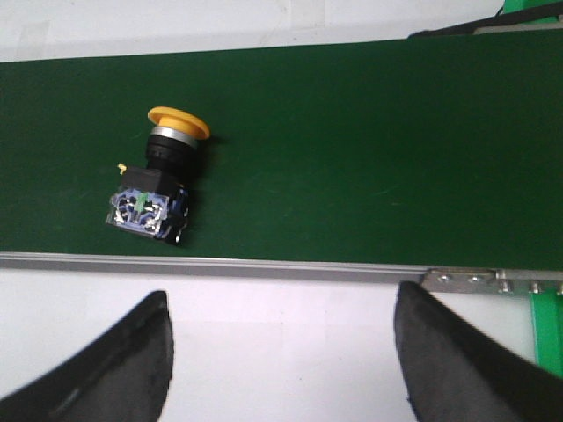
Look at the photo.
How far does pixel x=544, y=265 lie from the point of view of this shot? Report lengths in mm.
226 mm
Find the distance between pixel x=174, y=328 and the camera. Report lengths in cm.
32.1 cm
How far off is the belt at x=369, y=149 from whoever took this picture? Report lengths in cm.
26.3 cm
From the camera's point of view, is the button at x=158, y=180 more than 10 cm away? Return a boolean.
True
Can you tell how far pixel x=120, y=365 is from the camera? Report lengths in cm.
8.2 cm
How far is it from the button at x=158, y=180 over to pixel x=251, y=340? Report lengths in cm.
13.7 cm
